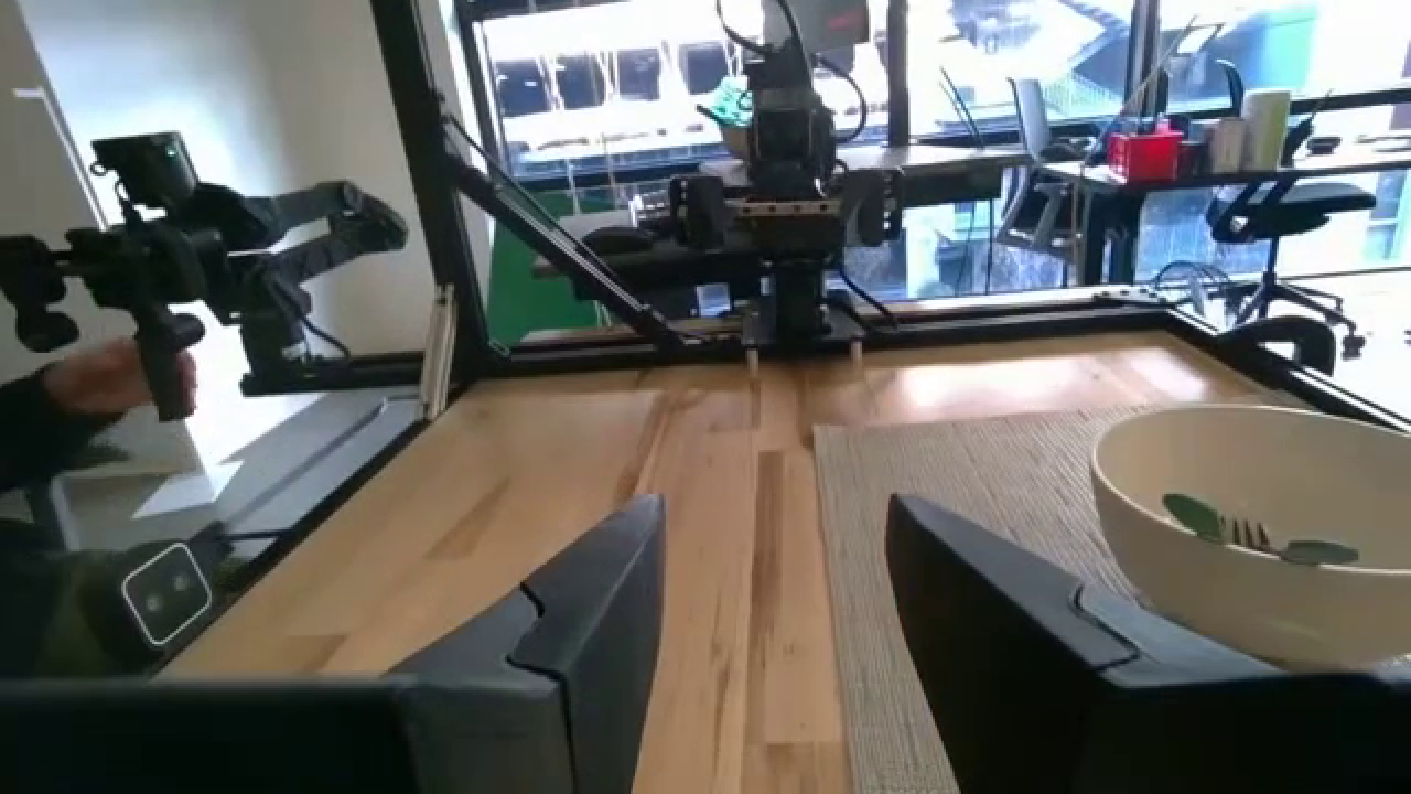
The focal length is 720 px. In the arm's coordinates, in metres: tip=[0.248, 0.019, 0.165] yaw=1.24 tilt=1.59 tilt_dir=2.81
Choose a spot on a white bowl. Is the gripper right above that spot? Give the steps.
White bowl: pixel (1295, 470)
Where the gripper would land: below the picture
Error right in the picture ≈ 0.266 m
Error up in the picture ≈ 0.230 m
Picture right, in the arm's axes = (cos(yaw), sin(yaw)) = (cos(1.24), sin(1.24)) = (0.325, 0.946)
Picture up, in the arm's axes = (-sin(yaw), cos(yaw)) = (-0.946, 0.325)
Move = error right · picture right + error up · picture up = 0.266 · (0.325, 0.946) + 0.230 · (-0.946, 0.325) = (-0.131, 0.326) m
New position = tip + move = (0.248, 0.019) + (-0.131, 0.326) = (0.117, 0.345) m
Length of the move = √((-0.131)² + 0.326²) = 0.351 m
Lined up (within 0.02 m)? 0.351 ≥ 0.02, so no
